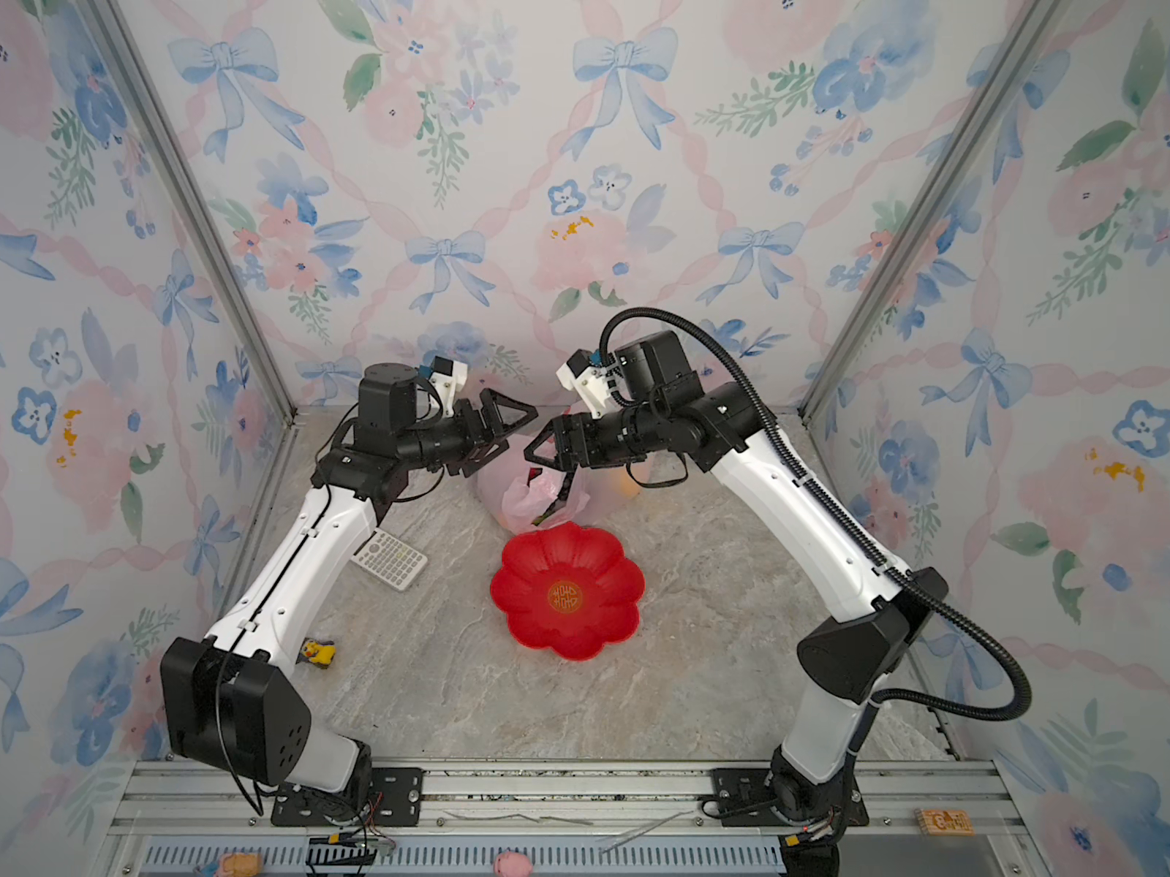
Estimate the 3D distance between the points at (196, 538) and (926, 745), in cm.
119.8
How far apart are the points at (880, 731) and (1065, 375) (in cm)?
54.7
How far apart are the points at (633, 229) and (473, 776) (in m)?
0.93
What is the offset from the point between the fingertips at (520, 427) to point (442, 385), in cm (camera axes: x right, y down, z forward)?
-10.2, -5.2, -2.8
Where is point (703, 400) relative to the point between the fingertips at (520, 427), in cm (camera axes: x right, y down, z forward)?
17.8, -1.2, -20.5
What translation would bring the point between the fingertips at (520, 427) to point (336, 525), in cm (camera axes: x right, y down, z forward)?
-17.4, 10.9, -22.7
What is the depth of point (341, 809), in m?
0.69
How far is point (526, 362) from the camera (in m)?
1.20
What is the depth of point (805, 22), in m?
0.75
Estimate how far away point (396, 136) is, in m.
0.85
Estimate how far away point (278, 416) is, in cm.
125.4
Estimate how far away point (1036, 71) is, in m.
0.74
